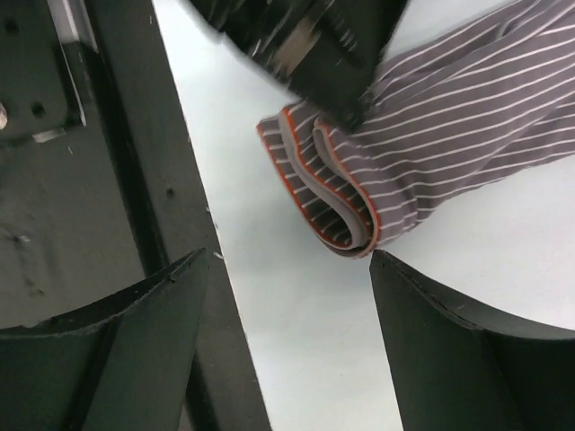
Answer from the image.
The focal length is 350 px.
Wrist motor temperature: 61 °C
Q1. Need depth of the spot at (561, 127) from the camera.
A1. 19.0 centimeters, roughly.

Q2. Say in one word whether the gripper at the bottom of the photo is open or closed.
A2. Open

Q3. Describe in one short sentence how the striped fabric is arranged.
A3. The striped fabric is folded over in layers.

Q4. Looking at this photo, what's the depth of the spot located at (135, 224)?
A4. It's 19.4 centimeters away.

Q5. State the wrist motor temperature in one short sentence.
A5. The wrist motor temperature is 61 °C.

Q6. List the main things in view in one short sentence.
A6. A striped cloth on a white surface, a dark object above it, a dark grey area on the left and two black gripper fingers are in view.

